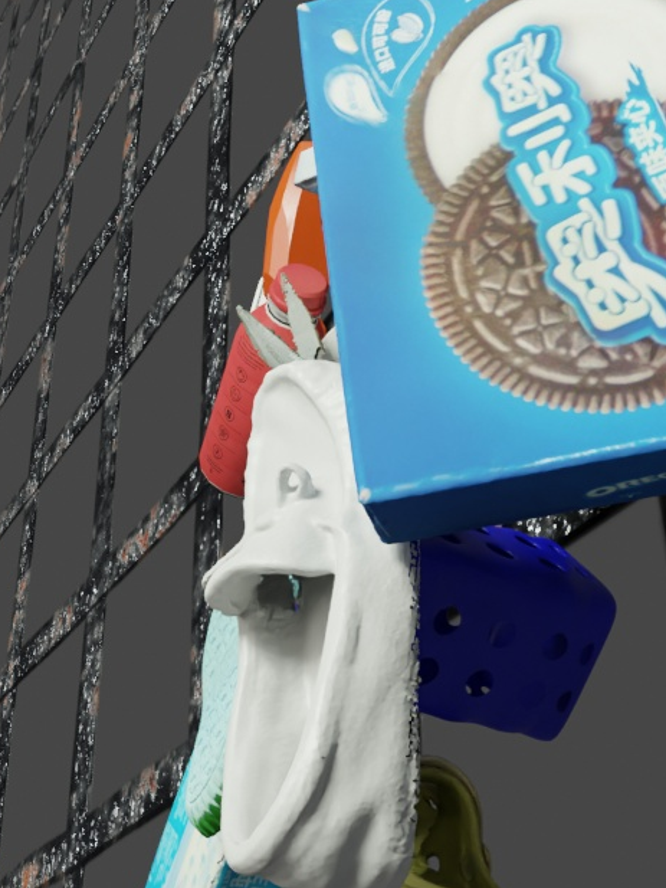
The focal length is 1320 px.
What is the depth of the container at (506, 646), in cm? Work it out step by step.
Endpoints: (519, 530), (522, 735)
True size: about 9.5 cm
Size in the image = sqrt((522 - 519)^2 + (735 - 530)^2) = 205 px
Distance = focal length * true size / size in the image = 1320 * 9.5 / 205 = 61.2 cm
